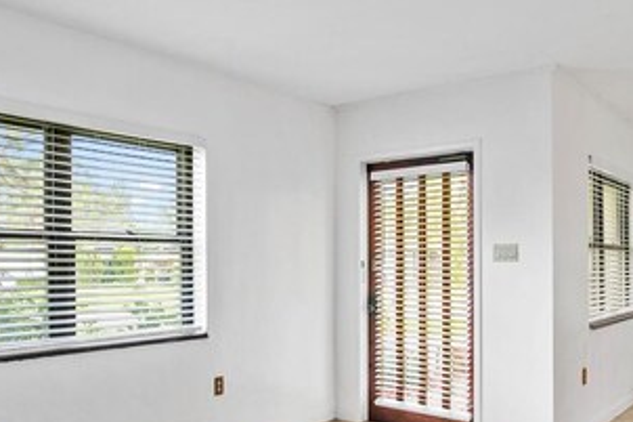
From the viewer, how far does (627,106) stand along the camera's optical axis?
5.33 metres

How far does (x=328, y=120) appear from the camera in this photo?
17.0 ft

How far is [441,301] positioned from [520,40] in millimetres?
1843

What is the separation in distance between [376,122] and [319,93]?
51 cm

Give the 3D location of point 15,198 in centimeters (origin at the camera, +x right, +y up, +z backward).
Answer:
(-148, 6, -311)

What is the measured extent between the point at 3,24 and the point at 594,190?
4344mm

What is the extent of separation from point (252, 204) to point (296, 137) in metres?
0.73

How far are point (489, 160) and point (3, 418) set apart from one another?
3.29m

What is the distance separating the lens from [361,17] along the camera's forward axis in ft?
11.1

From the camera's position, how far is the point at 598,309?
5.36m

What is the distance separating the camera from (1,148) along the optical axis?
3.08 metres

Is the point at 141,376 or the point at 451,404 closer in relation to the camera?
the point at 141,376

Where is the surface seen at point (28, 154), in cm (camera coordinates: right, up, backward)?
(-145, 28, -320)

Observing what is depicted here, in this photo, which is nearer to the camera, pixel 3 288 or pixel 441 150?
pixel 3 288

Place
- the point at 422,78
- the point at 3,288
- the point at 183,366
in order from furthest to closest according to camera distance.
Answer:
the point at 422,78, the point at 183,366, the point at 3,288

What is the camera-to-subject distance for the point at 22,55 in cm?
316

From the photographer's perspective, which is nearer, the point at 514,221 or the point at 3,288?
the point at 3,288

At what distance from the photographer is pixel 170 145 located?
3.95m

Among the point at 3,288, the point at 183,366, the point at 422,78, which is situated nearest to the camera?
the point at 3,288

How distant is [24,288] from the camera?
10.3 feet

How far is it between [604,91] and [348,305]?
7.92ft

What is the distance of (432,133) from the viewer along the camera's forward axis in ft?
15.4

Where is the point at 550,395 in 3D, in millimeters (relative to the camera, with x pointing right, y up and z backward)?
(1444, -1159, -4068)
